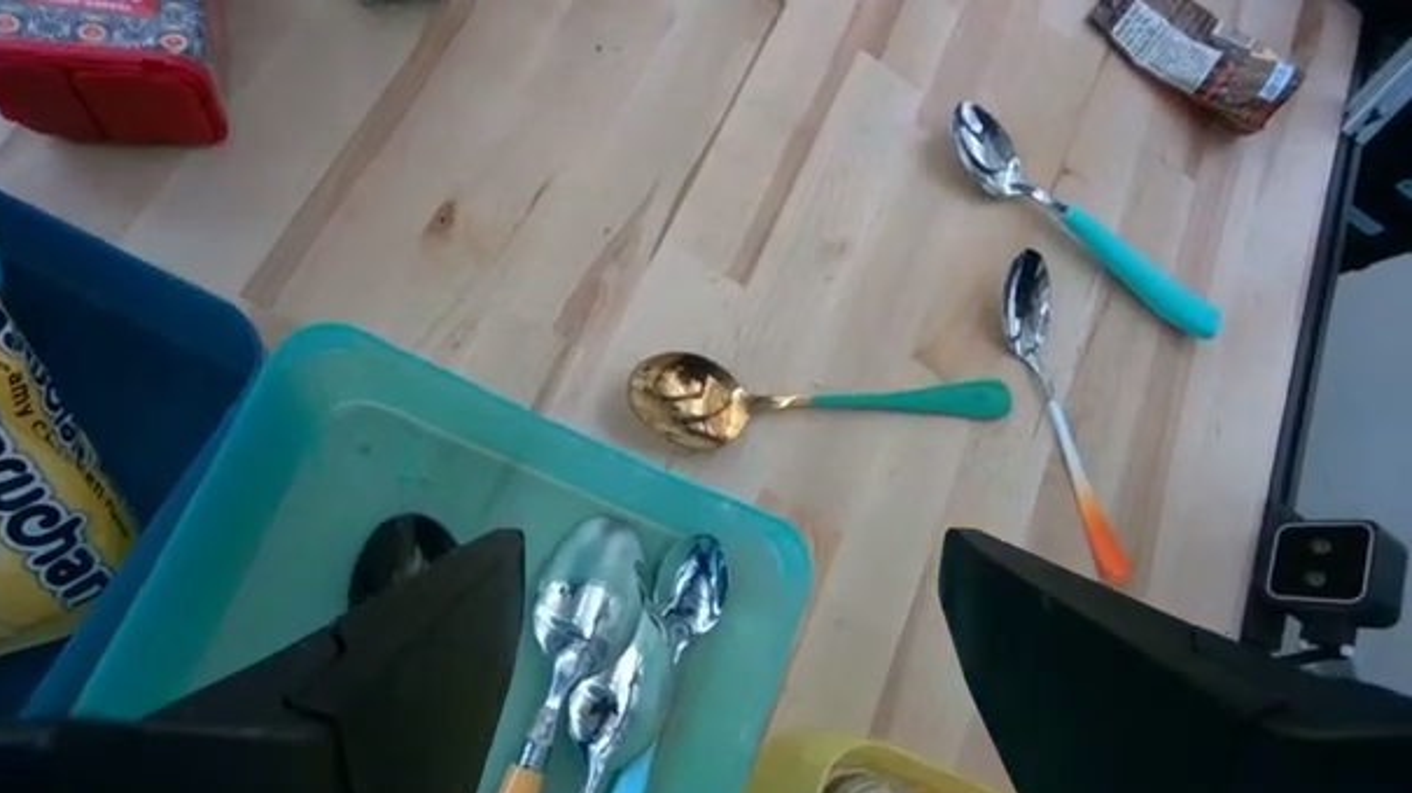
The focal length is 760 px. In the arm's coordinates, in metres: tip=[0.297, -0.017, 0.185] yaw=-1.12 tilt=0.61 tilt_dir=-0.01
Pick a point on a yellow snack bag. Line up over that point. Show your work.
Yellow snack bag: at (24, 516)
Going straight down, the gripper lands at: (552, 570)
Gap right in the image ≈ -0.150 m
Gap up in the image ≈ 0.014 m
Image right, in the arm's axes = (cos(yaw), sin(yaw)) = (cos(-1.12), sin(-1.12)) = (0.436, -0.900)
Image up, in the arm's axes = (-sin(yaw), cos(yaw)) = (0.900, 0.436)
Move = gap right × image right + gap up × image up = -0.150 × (0.436, -0.900) + 0.014 × (0.900, 0.436) = (-0.053, 0.141) m
Target = tip + move = (0.297, -0.017) + (-0.053, 0.141) = (0.244, 0.124) m
Length of the move = √((-0.053)² + 0.141²) = 0.151 m
Lined up before the move (within 0.02 m)? 0.151 ≥ 0.02, so no
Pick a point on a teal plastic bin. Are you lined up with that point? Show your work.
Teal plastic bin: at (372, 439)
Going straight down, the gripper lands at: (552, 570)
Gap right in the image ≈ -0.069 m
Gap up in the image ≈ 0.049 m
Image right, in the arm's axes = (cos(yaw), sin(yaw)) = (cos(-1.12), sin(-1.12)) = (0.436, -0.900)
Image up, in the arm's axes = (-sin(yaw), cos(yaw)) = (0.900, 0.436)
Move = gap right × image right + gap up × image up = -0.069 × (0.436, -0.900) + 0.049 × (0.900, 0.436) = (0.014, 0.083) m
Target = tip + move = (0.297, -0.017) + (0.014, 0.083) = (0.311, 0.066) m
Length of the move = √(0.014² + 0.083²) = 0.084 m
Lined up (within 0.02 m)? 0.084 ≥ 0.02, so no
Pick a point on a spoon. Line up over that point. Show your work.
Spoon: at (983, 143)
Going straight down, the gripper lands at: (552, 570)
Gap right in the image ≈ 0.214 m
Gap up in the image ≈ 0.213 m
Image right, in the arm's axes = (cos(yaw), sin(yaw)) = (cos(-1.12), sin(-1.12)) = (0.436, -0.900)
Image up, in the arm's axes = (-sin(yaw), cos(yaw)) = (0.900, 0.436)
Move = gap right × image right + gap up × image up = 0.214 × (0.436, -0.900) + 0.213 × (0.900, 0.436) = (0.285, -0.100) m
Target = tip + move = (0.297, -0.017) + (0.285, -0.100) = (0.582, -0.117) m
Length of the move = √(0.285² + (-0.100)²) = 0.302 m
Lined up before the move (within 0.02 m)? 0.302 ≥ 0.02, so no
